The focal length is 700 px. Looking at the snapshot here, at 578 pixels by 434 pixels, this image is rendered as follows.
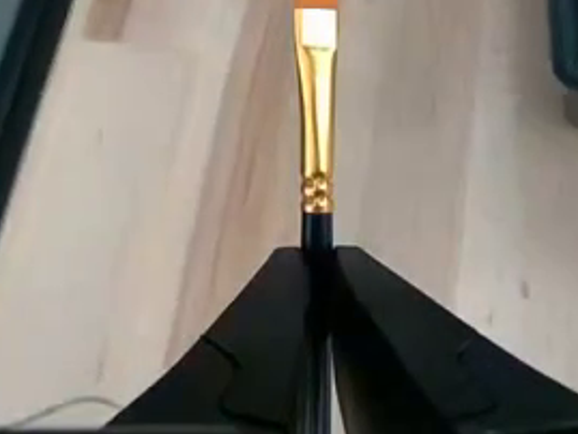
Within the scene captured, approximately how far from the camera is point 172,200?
0.21 meters

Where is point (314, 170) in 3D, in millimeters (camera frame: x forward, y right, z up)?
(104, 4, 7)

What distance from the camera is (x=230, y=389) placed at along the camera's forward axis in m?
0.07

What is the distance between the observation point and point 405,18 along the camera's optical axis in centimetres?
22.2

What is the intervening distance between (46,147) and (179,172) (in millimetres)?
48

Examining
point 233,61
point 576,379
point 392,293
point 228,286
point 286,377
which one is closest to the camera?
point 286,377

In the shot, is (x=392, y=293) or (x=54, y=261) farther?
(x=54, y=261)

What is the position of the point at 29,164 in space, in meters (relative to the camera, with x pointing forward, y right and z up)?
(0.226, -0.086, 0.017)

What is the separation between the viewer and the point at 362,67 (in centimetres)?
21.9

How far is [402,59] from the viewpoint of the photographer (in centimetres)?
21.8

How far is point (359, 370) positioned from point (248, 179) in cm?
13.3

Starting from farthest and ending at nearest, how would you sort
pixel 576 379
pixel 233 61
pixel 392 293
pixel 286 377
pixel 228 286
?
pixel 233 61 > pixel 228 286 > pixel 576 379 > pixel 392 293 > pixel 286 377

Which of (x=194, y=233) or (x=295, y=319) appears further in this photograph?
(x=194, y=233)

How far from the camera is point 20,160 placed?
0.23 m

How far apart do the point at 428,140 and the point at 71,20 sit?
131 millimetres

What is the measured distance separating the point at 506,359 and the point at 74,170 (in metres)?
0.18

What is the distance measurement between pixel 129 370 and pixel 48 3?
0.13m

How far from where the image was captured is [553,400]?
6.3cm

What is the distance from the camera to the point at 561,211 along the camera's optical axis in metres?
0.20

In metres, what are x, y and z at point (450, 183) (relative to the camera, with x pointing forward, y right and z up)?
(0.204, 0.047, 0.010)

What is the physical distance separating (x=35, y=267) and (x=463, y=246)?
12.9 cm

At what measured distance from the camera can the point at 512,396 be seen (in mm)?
64

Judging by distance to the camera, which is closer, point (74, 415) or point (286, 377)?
point (286, 377)
